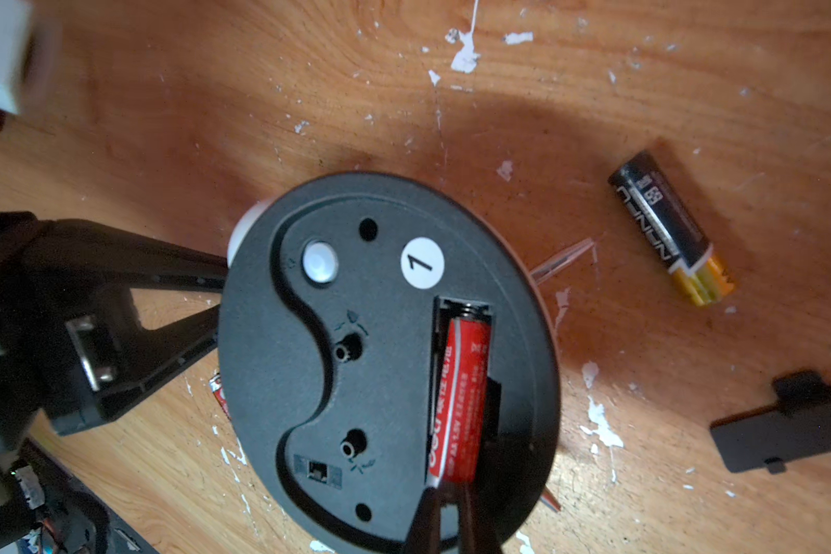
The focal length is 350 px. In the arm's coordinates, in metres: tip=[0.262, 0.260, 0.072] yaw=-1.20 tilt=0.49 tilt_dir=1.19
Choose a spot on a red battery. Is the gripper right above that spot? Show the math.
Red battery: at (463, 394)
Where the gripper would land: (453, 504)
Error right in the image ~ 0.001 m
Error up in the image ~ 0.028 m
Image right, in the arm's axes = (cos(yaw), sin(yaw)) = (cos(-1.20), sin(-1.20)) = (0.362, -0.932)
Image up, in the arm's axes = (-sin(yaw), cos(yaw)) = (0.932, 0.362)
Move = error right * image right + error up * image up = 0.001 * (0.362, -0.932) + 0.028 * (0.932, 0.362) = (0.026, 0.009) m
Goal = tip + move = (0.262, 0.260) + (0.026, 0.009) = (0.288, 0.269) m
Length of the move = sqrt(0.026**2 + 0.009**2) = 0.028 m
Lined up (within 0.02 m)? 0.028 >= 0.02, so no
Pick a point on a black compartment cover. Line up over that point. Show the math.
Black compartment cover: at (827, 420)
Where the gripper would land: (453, 504)
Error right in the image ~ 0.102 m
Error up in the image ~ 0.016 m
Image right, in the arm's axes = (cos(yaw), sin(yaw)) = (cos(-1.20), sin(-1.20)) = (0.362, -0.932)
Image up, in the arm's axes = (-sin(yaw), cos(yaw)) = (0.932, 0.362)
Move = error right * image right + error up * image up = 0.102 * (0.362, -0.932) + 0.016 * (0.932, 0.362) = (0.052, -0.089) m
Goal = tip + move = (0.262, 0.260) + (0.052, -0.089) = (0.314, 0.171) m
Length of the move = sqrt(0.052**2 + (-0.089)**2) = 0.103 m
Lined up before moving (within 0.02 m)? 0.103 >= 0.02, so no
